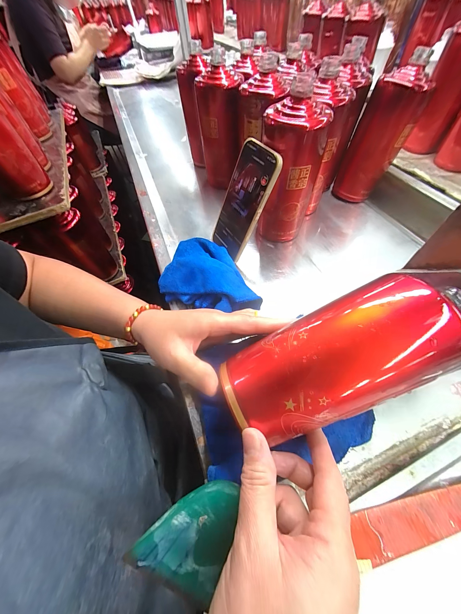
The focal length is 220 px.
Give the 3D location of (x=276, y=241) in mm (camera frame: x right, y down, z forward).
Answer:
(82, -115, 384)

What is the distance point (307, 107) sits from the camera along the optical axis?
0.805 feet

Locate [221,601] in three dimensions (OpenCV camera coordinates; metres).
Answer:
(-0.004, 0.143, 0.106)

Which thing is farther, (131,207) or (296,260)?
(131,207)

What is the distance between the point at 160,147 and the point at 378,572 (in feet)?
5.609

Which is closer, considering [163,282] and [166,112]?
[163,282]

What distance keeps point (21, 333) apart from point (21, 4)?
148.6 cm

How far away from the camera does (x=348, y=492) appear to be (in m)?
0.198

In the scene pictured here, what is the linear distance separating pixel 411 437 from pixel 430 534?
0.235 ft

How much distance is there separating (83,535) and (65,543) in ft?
0.044

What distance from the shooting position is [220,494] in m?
0.133

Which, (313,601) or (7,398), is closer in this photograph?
(313,601)

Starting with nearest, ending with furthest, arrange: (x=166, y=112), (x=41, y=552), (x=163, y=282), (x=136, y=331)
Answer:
1. (x=41, y=552)
2. (x=136, y=331)
3. (x=163, y=282)
4. (x=166, y=112)

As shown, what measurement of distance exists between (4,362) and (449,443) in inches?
14.92

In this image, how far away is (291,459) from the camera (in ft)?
0.553

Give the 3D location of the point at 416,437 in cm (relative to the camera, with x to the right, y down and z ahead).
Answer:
(18.7, 13.1, 21.9)

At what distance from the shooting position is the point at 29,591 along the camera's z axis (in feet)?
0.381

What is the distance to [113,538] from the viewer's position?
0.540 feet

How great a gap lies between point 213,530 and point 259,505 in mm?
32

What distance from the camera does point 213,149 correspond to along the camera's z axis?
0.450 meters

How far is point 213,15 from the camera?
45.86 inches

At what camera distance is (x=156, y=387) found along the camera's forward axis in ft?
1.071

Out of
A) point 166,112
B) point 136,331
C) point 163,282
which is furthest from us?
point 166,112
